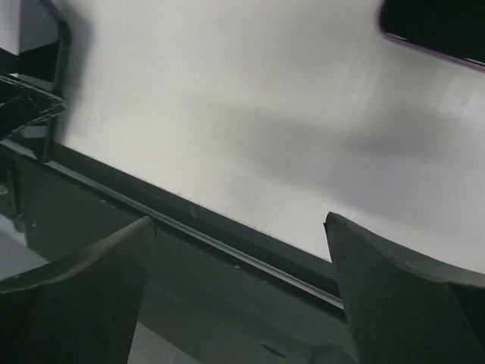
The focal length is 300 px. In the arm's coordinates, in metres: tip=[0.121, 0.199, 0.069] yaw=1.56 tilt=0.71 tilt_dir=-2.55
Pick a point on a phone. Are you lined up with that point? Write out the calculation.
Phone: at (447, 28)
Going straight down, the gripper lands at: (280, 187)
Gap right in the picture ≈ 0.080 m
Gap up in the picture ≈ 0.090 m
Picture right, in the arm's axes = (cos(yaw), sin(yaw)) = (cos(1.56), sin(1.56)) = (0.011, 1.000)
Picture up, in the arm's axes = (-sin(yaw), cos(yaw)) = (-1.000, 0.011)
Move = gap right × picture right + gap up × picture up = 0.080 × (0.011, 1.000) + 0.090 × (-1.000, 0.011) = (-0.089, 0.081) m
Target = tip + move = (0.121, 0.199) + (-0.089, 0.081) = (0.032, 0.280) m
Length of the move = √((-0.089)² + 0.081²) = 0.120 m
Lined up (within 0.02 m)? 0.120 ≥ 0.02, so no
